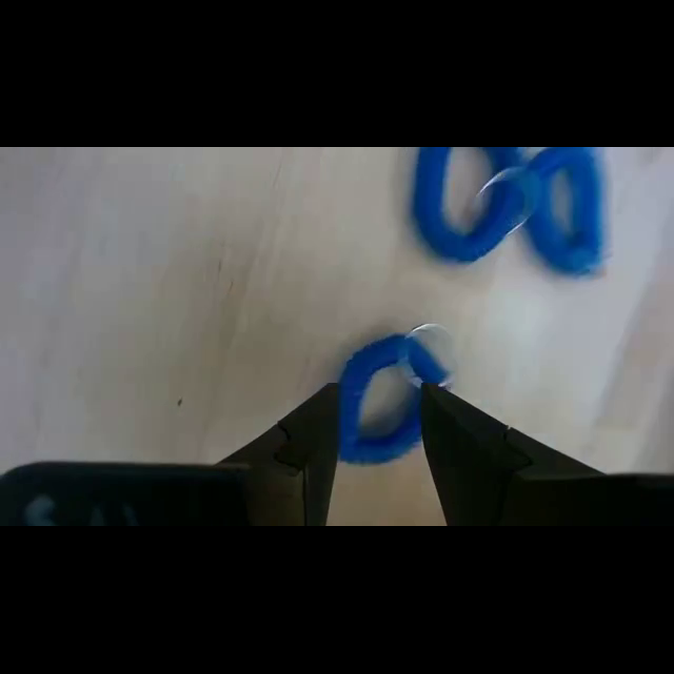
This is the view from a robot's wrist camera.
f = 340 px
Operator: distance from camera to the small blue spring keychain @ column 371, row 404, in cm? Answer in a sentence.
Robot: In camera coordinates, the small blue spring keychain @ column 371, row 404 has a depth of 13.3 cm.
